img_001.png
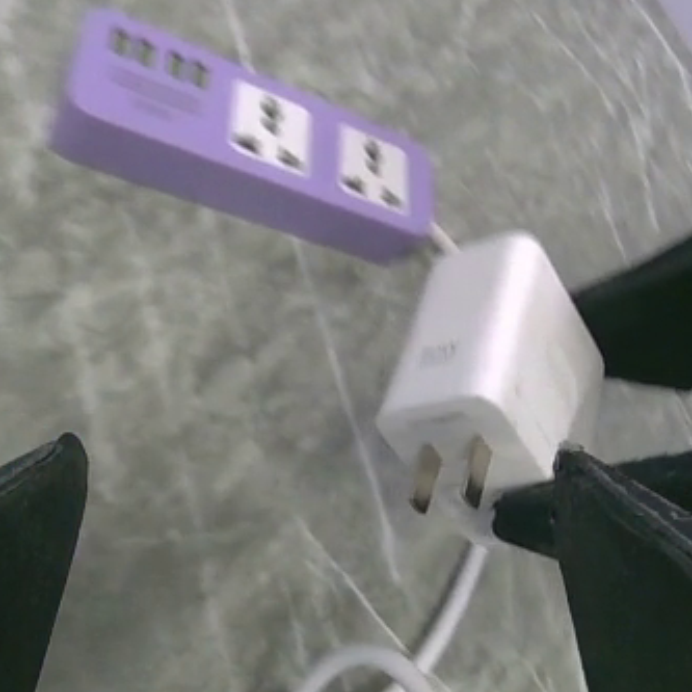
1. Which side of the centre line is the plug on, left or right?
Right.
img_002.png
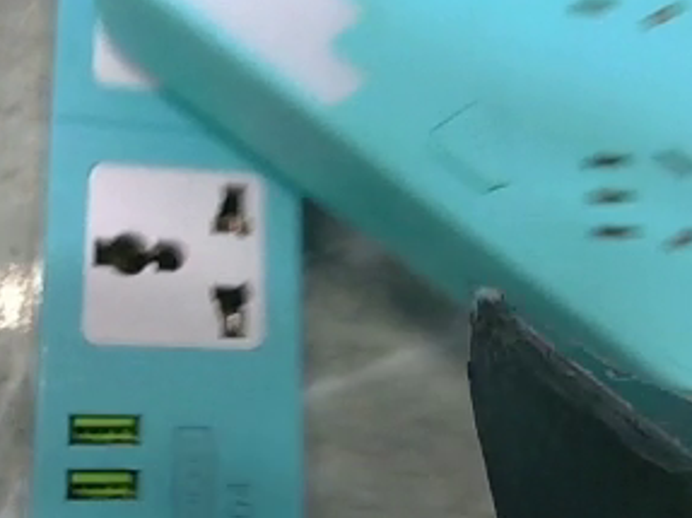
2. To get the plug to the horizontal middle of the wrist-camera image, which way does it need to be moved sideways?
Right.
